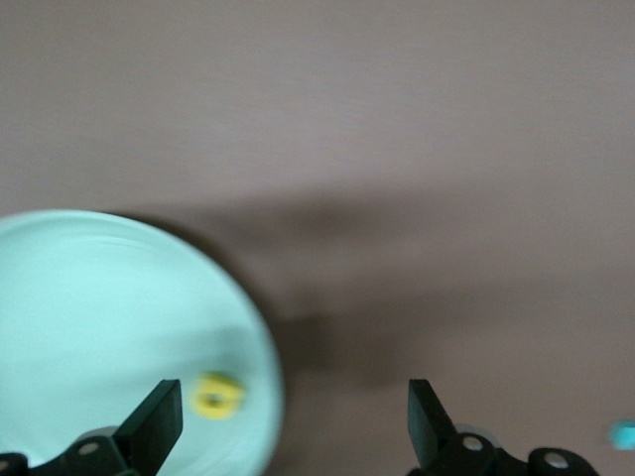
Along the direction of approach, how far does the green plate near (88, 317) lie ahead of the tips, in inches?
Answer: In the gripper's forward direction, the gap from the tips to the green plate near (88, 317) measures 2.2 in.
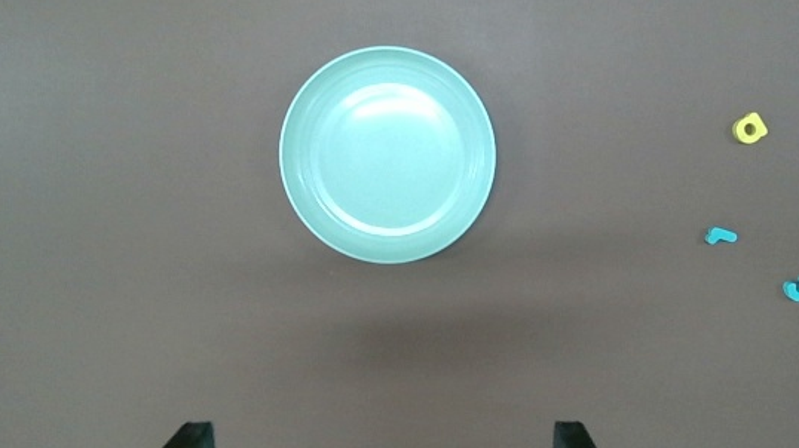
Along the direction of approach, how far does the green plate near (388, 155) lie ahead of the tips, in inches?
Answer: In the gripper's forward direction, the gap from the tips to the green plate near (388, 155) measures 15.4 in.
